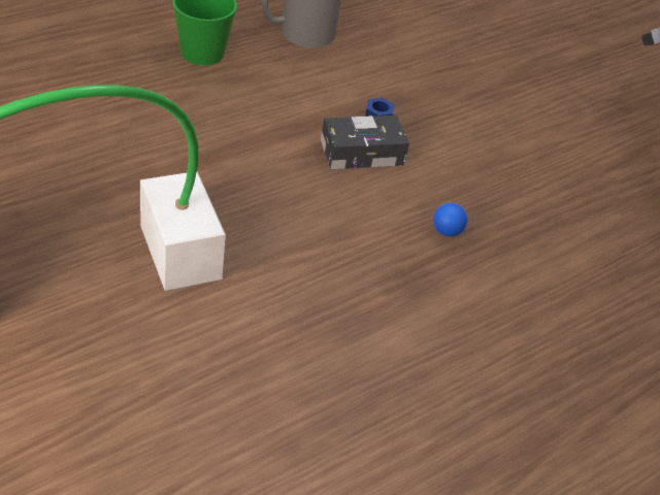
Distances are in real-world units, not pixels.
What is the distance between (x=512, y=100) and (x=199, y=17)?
1.583ft

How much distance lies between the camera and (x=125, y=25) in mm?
1492

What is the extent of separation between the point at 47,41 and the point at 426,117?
1.836 ft

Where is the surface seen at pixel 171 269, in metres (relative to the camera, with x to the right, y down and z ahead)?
(-0.177, 0.025, 1.103)

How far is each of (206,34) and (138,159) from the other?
233 millimetres

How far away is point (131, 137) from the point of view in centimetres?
130.9

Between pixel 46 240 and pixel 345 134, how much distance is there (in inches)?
16.10

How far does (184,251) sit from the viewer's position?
1.09 m

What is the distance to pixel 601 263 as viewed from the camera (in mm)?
1254

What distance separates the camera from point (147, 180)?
1139mm

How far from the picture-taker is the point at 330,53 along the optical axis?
1511 millimetres

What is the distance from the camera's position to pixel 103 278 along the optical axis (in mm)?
1127

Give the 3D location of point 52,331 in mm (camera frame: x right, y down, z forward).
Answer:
(-299, 90, 1064)

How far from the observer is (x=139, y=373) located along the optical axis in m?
1.04

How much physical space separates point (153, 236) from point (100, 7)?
0.55 metres

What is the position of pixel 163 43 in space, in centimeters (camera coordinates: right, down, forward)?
(-24.8, -30.3, 147.1)

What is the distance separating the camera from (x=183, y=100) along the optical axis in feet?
4.53
